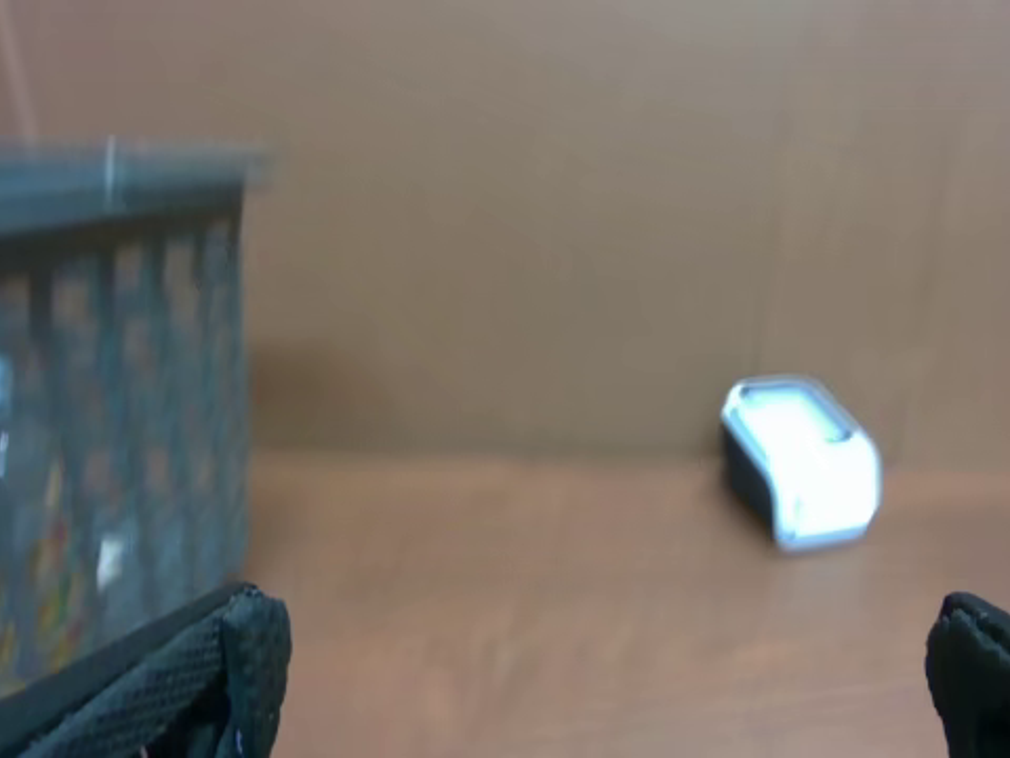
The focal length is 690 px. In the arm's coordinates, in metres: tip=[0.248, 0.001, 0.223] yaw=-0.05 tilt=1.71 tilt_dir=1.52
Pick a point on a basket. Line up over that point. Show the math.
Basket: at (72, 424)
Going straight down, the gripper lands: below the image
Error right in the image ≈ -0.196 m
Error up in the image ≈ 0.158 m
Image right, in the arm's axes = (cos(yaw), sin(yaw)) = (cos(-0.05), sin(-0.05)) = (0.999, -0.050)
Image up, in the arm's axes = (-sin(yaw), cos(yaw)) = (0.050, 0.999)
Move = error right × image right + error up × image up = -0.196 × (0.999, -0.050) + 0.158 × (0.050, 0.999) = (-0.188, 0.168) m
Target = tip + move = (0.248, 0.001) + (-0.188, 0.168) = (0.060, 0.169) m
Distance to move = √((-0.188)² + 0.168²) = 0.252 m
Lined up already (within 0.02 m)? 0.252 ≥ 0.02, so no
